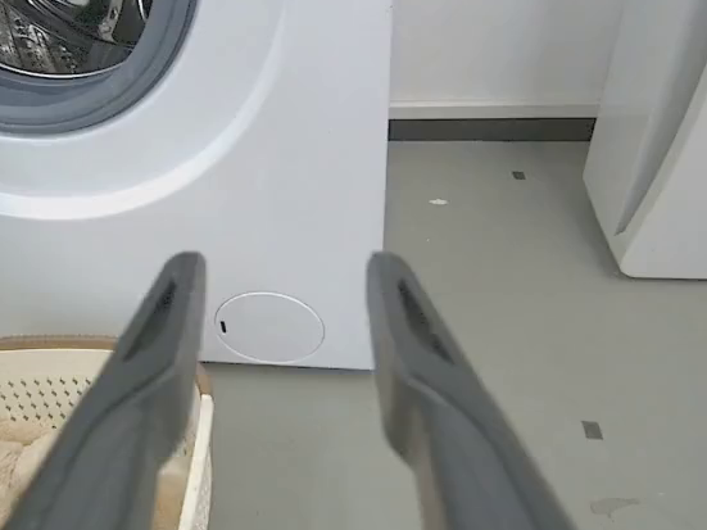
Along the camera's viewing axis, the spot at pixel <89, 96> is 49cm out.
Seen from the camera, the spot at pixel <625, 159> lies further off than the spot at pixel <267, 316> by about 15cm.
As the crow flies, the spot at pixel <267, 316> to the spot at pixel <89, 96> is 27cm.
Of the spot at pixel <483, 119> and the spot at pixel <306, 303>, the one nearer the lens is the spot at pixel <306, 303>.
